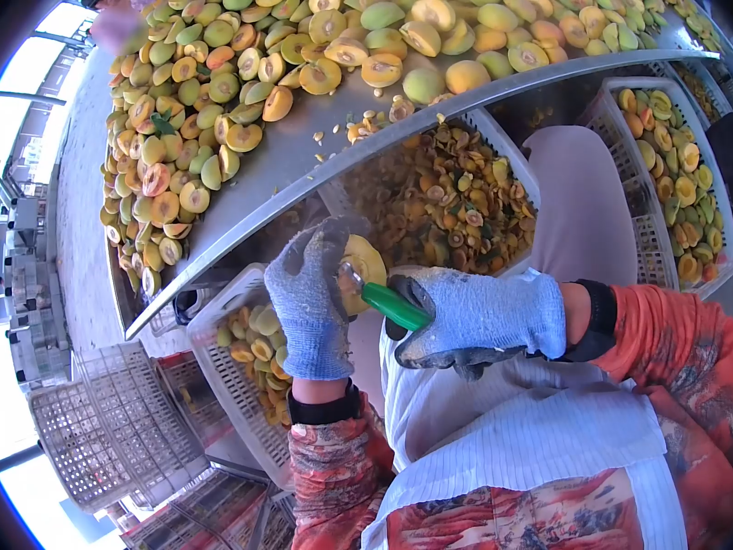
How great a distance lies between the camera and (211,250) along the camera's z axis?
0.398m

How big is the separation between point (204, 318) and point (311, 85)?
2.026 feet

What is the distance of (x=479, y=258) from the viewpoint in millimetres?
490

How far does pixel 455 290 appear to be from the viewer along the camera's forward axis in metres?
0.174

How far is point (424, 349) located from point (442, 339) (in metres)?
0.018

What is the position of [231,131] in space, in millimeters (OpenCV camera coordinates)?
(-229, -242, 391)

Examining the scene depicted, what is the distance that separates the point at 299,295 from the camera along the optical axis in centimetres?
19.5

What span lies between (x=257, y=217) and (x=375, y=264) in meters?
0.218

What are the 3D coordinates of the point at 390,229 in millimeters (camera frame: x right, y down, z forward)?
(48, -93, 562)

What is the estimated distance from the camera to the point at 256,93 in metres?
0.373

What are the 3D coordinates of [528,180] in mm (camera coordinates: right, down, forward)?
(291, -173, 428)

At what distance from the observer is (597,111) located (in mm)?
407

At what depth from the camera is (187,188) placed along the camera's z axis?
421 millimetres

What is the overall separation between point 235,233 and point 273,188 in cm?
9.5

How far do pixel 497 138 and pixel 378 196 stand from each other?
0.285 meters

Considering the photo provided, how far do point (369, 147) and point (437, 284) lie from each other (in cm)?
20.9

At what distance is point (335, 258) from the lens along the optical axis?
0.673 ft

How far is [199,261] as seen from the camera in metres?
0.405
